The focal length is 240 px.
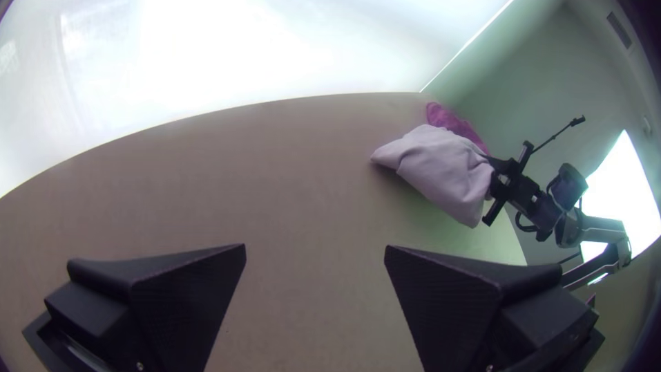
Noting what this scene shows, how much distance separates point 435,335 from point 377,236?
0.26 meters

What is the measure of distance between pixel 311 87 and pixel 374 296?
565 mm

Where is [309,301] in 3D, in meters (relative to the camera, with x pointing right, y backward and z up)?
(-0.022, -0.239, -0.126)

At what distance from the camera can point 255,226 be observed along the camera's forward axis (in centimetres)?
25.0

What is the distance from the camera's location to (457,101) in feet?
5.21

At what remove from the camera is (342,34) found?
50.1cm

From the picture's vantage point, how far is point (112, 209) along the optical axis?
17.2 cm

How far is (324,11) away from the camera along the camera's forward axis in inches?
16.12

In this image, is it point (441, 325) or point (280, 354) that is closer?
point (441, 325)

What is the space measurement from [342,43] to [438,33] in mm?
418

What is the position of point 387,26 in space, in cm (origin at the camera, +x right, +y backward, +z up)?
(16.4, -54.0, 43.9)

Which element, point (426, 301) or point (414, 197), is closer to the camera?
point (426, 301)

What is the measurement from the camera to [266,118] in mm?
329

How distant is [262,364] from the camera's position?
182 mm

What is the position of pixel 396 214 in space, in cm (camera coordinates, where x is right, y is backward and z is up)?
(10.4, -36.6, -4.4)

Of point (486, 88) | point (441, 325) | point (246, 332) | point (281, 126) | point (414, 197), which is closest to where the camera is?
point (441, 325)

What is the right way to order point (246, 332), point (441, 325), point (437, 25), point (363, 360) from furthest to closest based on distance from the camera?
1. point (437, 25)
2. point (363, 360)
3. point (246, 332)
4. point (441, 325)

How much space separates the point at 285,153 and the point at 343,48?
412 millimetres

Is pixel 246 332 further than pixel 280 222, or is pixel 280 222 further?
pixel 280 222

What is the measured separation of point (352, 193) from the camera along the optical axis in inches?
13.38

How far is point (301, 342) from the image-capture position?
0.21 metres

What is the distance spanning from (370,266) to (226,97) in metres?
0.46

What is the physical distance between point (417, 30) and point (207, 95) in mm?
644
